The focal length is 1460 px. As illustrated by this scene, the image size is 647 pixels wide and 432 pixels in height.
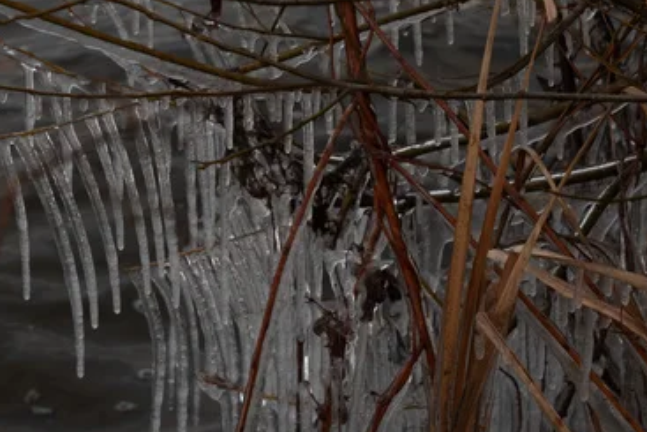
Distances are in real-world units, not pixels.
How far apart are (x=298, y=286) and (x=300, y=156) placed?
0.25 metres

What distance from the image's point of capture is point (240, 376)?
280 cm

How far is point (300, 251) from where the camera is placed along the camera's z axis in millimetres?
2581

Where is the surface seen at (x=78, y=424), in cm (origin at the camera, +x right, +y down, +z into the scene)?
(-73, 62, 438)

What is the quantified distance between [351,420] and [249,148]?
0.52 meters

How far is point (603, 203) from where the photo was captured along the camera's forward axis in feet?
7.63

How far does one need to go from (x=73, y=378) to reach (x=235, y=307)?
6.21 ft

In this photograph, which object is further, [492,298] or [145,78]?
[145,78]

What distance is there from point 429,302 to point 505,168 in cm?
71

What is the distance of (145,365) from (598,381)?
8.83 feet

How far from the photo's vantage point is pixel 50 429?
4359 millimetres

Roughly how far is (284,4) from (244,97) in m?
0.85

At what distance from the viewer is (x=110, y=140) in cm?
262

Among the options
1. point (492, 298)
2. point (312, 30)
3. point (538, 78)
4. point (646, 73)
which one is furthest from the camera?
point (312, 30)

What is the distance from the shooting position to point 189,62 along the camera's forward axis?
216 cm

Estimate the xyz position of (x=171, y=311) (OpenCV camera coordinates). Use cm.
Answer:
(-28, 18, 277)

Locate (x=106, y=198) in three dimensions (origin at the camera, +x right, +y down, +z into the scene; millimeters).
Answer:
(-788, -63, 5401)

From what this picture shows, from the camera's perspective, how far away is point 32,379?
451 cm

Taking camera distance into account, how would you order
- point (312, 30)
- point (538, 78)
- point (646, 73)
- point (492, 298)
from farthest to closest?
point (312, 30) > point (538, 78) > point (646, 73) > point (492, 298)

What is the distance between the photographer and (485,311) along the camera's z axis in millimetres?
2028

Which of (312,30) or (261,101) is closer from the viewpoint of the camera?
(261,101)

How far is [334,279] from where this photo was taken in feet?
8.56

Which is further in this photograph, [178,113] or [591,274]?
[178,113]
